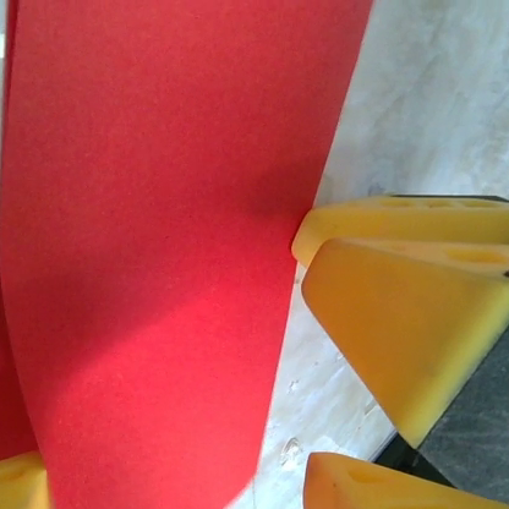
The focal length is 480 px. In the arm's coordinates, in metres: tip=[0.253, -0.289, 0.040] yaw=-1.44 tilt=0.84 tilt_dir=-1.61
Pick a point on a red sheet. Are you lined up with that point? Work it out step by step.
Red sheet: at (170, 125)
Going straight down, the gripper lands at: (105, 408)
Gap right in the picture ≈ 0.022 m
Gap up in the picture ≈ 0.058 m
Picture right, in the arm's axes = (cos(yaw), sin(yaw)) = (cos(-1.44), sin(-1.44)) = (0.130, -0.991)
Picture up, in the arm's axes = (-sin(yaw), cos(yaw)) = (0.991, 0.130)
Move = gap right × picture right + gap up × picture up = 0.022 × (0.130, -0.991) + 0.058 × (0.991, 0.130) = (0.060, -0.014) m
Goal = tip + move = (0.253, -0.289) + (0.060, -0.014) = (0.313, -0.303) m
Distance to move = √(0.060² + (-0.014)²) = 0.062 m
Lined up (within 0.02 m)? 0.062 ≥ 0.02, so no
